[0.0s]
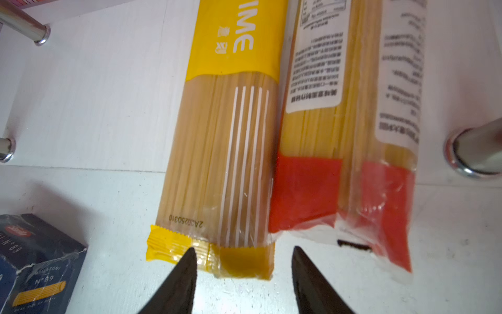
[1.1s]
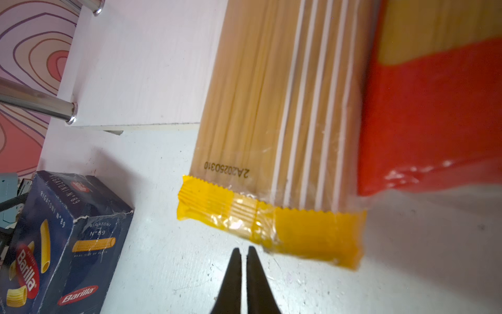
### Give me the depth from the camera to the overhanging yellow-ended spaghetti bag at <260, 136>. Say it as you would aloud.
eight centimetres

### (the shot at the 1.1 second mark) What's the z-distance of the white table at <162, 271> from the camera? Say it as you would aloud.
twenty-one centimetres

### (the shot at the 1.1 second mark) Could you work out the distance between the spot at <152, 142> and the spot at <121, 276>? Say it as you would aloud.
eighteen centimetres

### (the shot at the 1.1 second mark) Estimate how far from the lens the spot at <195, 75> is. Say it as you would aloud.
fourteen centimetres

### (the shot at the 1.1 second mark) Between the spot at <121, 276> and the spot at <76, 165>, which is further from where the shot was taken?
the spot at <76, 165>

